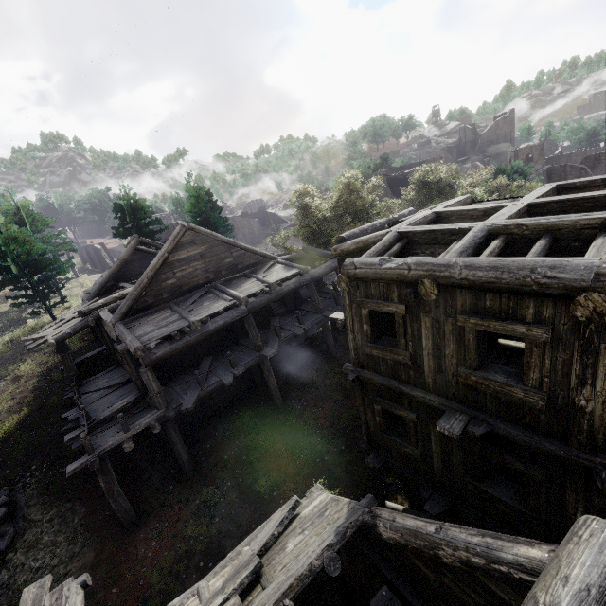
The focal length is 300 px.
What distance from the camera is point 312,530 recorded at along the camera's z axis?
5.44 meters

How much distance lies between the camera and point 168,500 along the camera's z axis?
38.1 ft

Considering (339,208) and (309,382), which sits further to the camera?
(339,208)

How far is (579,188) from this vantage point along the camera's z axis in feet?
28.2

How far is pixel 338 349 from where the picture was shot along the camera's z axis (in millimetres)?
17812

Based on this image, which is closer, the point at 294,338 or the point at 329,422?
the point at 329,422

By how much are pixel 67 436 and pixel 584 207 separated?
17.4 metres

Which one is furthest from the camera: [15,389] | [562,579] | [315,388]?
[15,389]

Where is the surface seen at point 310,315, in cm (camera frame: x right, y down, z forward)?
(39, 70, 1667)

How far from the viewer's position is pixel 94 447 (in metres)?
10.5

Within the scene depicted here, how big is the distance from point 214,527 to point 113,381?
8298 millimetres

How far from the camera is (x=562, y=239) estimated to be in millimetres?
5645

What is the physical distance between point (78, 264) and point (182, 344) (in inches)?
2404

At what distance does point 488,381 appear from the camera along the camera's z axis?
5391mm

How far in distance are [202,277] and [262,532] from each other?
11.1 metres

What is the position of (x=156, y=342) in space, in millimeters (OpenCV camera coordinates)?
(-8811, 2367, 18250)

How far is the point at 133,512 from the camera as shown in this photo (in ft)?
35.7

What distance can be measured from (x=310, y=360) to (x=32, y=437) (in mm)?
14199

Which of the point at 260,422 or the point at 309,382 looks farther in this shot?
the point at 309,382

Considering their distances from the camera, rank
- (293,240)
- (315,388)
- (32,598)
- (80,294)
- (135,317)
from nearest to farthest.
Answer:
1. (32,598)
2. (135,317)
3. (315,388)
4. (80,294)
5. (293,240)

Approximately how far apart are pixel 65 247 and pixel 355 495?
38529 millimetres

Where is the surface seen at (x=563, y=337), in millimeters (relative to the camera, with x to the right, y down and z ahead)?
(3757, 498, 4363)

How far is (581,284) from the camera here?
3.95m
